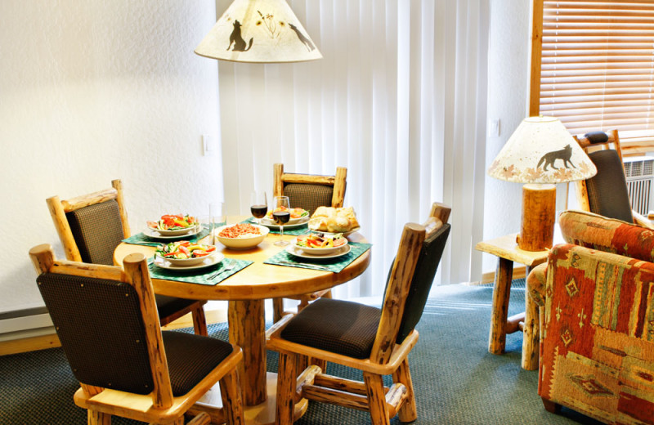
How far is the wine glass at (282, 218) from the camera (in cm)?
226.6
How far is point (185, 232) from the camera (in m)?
2.332
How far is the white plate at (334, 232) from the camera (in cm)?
229.5
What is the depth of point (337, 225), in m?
2.295
